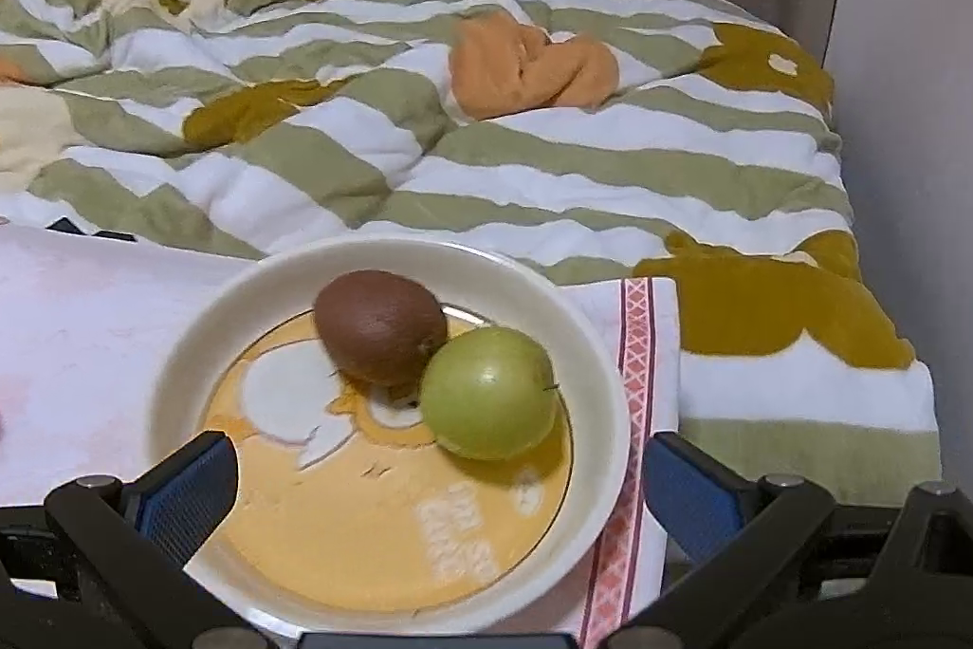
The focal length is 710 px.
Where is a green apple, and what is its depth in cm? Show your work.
Pixel: (489, 393)
Endpoints: (421, 414), (555, 379)
Span in the image = √((555 − 421)² + (414 − 379)²) = 138 px
True span ≈ 5.4 cm
Distance = focal length × true span / span in the image = 710 × 5.4 / 138 = 27.8 cm
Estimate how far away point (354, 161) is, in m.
0.703
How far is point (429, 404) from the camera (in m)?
0.278
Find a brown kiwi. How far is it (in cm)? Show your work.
Pixel: (380, 324)
Endpoints: (345, 379), (405, 277)
Span in the image = √((405 − 345)² + (379 − 277)²) = 118 px
True span ≈ 5.1 cm
Distance = focal length × true span / span in the image = 710 × 5.1 / 118 = 30.7 cm
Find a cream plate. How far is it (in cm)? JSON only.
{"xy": [217, 336], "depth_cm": 31.5}
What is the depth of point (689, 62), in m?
0.883
